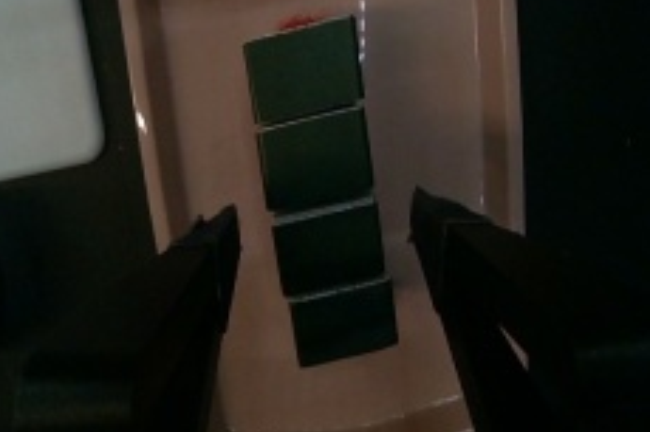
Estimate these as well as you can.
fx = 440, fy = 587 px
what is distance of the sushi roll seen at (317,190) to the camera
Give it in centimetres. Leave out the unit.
14.7
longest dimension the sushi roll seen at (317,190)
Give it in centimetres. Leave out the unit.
3.5
